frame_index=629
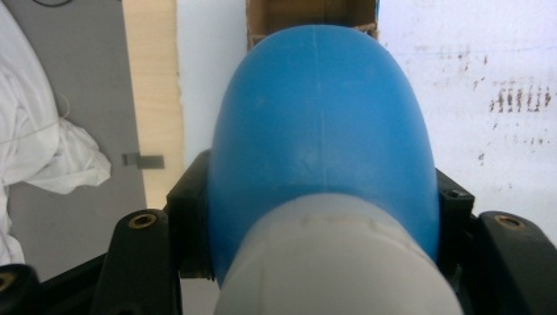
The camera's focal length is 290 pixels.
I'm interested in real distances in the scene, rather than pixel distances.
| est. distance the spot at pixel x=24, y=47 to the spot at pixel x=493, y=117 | 1477 millimetres. |
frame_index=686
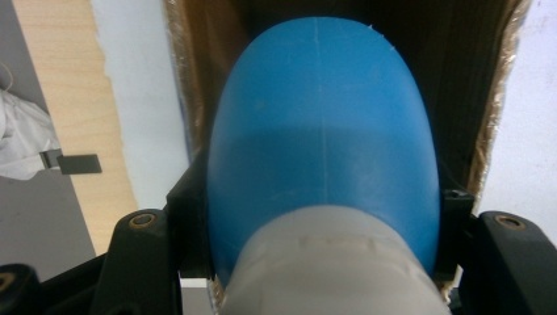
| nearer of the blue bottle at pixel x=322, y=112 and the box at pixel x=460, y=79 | The blue bottle. |
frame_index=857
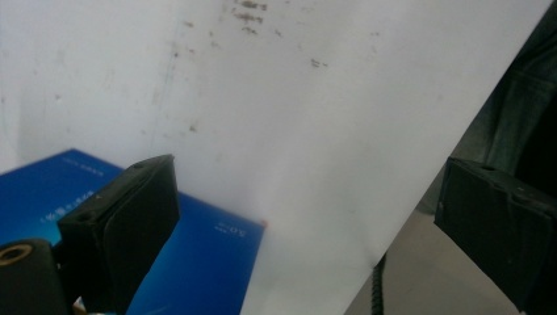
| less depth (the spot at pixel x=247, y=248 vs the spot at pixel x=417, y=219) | The spot at pixel x=247, y=248. |
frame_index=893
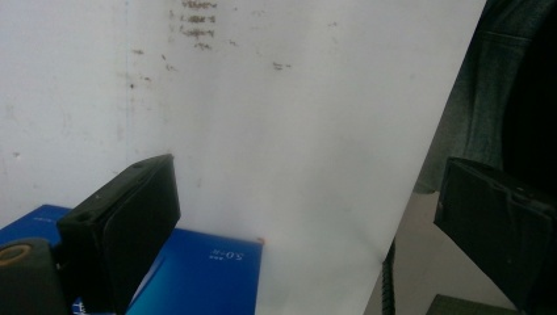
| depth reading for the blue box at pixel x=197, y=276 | 258 millimetres. |
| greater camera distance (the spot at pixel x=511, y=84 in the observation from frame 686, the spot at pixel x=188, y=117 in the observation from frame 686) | The spot at pixel x=511, y=84 in the observation from frame 686. |
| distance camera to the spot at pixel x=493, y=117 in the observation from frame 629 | 372 millimetres. |
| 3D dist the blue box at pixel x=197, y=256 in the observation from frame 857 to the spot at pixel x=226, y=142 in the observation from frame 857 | 119 millimetres. |
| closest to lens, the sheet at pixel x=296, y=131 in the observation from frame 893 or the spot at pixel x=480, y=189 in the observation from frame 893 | The spot at pixel x=480, y=189 in the observation from frame 893. |
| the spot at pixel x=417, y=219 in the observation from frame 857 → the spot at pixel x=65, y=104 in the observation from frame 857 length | 1068 millimetres. |
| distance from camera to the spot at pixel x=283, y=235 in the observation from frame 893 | 318 millimetres. |
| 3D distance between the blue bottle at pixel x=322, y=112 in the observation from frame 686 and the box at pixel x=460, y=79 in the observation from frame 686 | 63 millimetres. |
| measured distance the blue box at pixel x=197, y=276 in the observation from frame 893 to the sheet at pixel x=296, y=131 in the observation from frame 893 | 162 millimetres. |
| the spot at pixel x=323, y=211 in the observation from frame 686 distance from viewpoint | 62 millimetres. |
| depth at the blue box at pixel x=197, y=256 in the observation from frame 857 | 258 millimetres. |
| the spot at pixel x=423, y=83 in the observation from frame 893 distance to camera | 260 millimetres. |
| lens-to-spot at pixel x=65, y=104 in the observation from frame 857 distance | 314 millimetres. |
